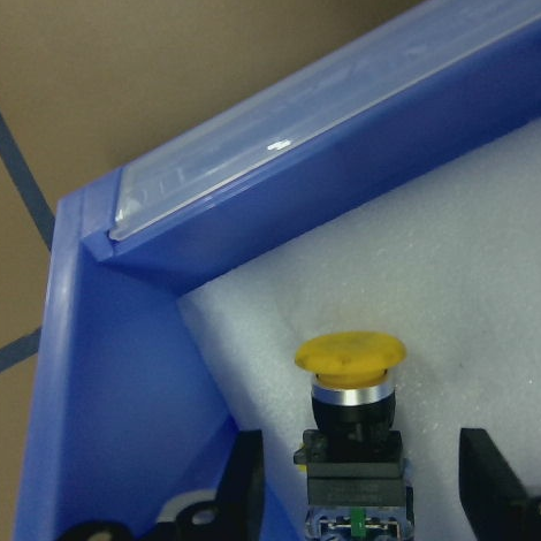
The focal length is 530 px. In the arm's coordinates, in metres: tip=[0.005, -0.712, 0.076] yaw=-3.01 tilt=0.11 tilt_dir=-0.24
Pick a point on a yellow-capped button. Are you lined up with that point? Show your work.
Yellow-capped button: pixel (349, 381)
Where the gripper would land: (360, 431)
Gap right in the image: about -0.004 m
Gap up in the image: about 0.016 m
Image right, in the arm's axes = (cos(yaw), sin(yaw)) = (cos(-3.01), sin(-3.01)) = (-0.991, -0.131)
Image up, in the arm's axes = (-sin(yaw), cos(yaw)) = (0.131, -0.991)
Move = gap right * image right + gap up * image up = -0.004 * (-0.991, -0.131) + 0.016 * (0.131, -0.991) = (0.006, -0.015) m
New position = tip + move = (0.005, -0.712) + (0.006, -0.015) = (0.011, -0.727) m
Length of the move = sqrt(0.006^2 + (-0.015)^2) = 0.016 m
Lined up (within 0.02 m)? 0.016 < 0.02, so yes
